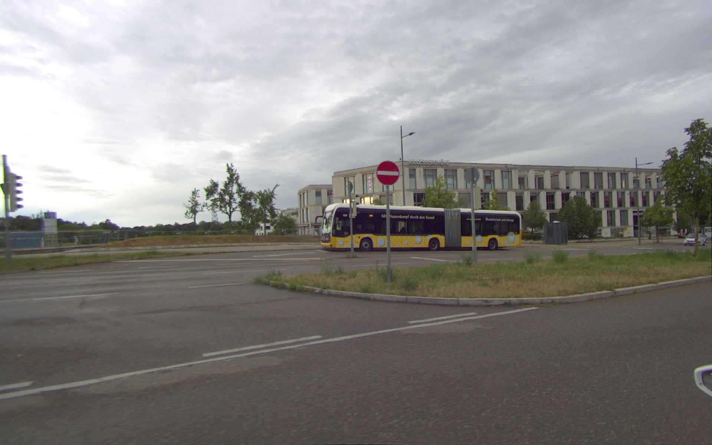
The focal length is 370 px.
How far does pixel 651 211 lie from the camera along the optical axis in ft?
166

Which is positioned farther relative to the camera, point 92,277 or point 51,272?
point 51,272

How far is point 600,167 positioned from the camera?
79.3m

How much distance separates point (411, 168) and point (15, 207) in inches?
2134

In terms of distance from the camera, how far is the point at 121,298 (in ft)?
25.5

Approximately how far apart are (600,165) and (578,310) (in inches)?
3488

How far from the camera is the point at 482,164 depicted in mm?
66994

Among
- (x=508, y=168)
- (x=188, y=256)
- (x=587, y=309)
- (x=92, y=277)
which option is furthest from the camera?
(x=508, y=168)

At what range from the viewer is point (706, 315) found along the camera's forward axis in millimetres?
6421

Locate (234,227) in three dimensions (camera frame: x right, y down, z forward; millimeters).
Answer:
(-19962, 277, 58852)

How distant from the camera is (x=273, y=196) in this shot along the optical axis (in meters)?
42.5

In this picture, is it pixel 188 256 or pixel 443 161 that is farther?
pixel 443 161

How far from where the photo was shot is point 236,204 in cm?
3599

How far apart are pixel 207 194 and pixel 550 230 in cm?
4053

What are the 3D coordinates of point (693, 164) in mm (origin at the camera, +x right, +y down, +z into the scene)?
(15991, -2785, 17449)

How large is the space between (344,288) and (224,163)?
3096cm

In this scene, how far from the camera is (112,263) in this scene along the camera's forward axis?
1647 centimetres

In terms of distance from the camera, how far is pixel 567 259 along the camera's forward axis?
15232 mm

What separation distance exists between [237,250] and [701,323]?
23124 millimetres

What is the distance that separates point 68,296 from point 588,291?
11.5 m

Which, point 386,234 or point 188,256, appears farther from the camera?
point 386,234

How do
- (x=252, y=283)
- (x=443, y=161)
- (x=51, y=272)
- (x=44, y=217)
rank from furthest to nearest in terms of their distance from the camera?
(x=443, y=161)
(x=44, y=217)
(x=51, y=272)
(x=252, y=283)

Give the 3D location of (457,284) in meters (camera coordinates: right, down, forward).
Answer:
(2.29, 1.32, 8.47)
